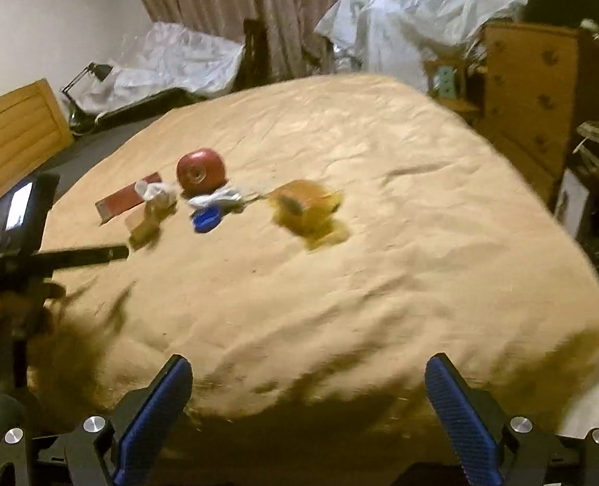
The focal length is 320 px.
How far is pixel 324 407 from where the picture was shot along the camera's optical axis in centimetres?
22.1

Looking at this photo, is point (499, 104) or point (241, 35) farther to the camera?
point (241, 35)

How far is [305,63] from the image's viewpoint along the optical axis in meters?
2.326

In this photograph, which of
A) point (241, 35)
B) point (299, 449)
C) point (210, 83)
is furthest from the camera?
point (241, 35)

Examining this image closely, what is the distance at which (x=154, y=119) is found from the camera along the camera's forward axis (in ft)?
4.638

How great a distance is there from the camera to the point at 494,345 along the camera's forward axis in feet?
0.678

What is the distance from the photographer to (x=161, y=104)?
1.694m

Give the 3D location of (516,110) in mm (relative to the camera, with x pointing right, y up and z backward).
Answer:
(996, 641, -1144)

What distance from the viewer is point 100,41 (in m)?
1.824

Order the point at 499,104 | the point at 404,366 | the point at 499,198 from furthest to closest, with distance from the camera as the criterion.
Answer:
1. the point at 499,104
2. the point at 499,198
3. the point at 404,366

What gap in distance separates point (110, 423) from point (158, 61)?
99.20 inches

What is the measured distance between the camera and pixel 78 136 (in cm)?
164.2

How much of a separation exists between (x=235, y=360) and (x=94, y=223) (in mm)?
454

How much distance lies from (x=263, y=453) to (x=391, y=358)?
0.506 ft

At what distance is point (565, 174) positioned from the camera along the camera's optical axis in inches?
33.76

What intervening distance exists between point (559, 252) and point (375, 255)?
0.204 metres

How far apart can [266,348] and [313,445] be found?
100 millimetres

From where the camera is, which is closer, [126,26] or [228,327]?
[228,327]

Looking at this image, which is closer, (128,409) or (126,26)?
(128,409)

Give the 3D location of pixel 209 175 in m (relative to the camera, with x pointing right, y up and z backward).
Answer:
(-0.138, 0.105, -0.472)

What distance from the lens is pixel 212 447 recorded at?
246 millimetres

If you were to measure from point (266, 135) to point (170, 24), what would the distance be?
2283mm

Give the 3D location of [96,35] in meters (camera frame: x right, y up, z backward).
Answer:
(-1.621, 1.690, -1.768)
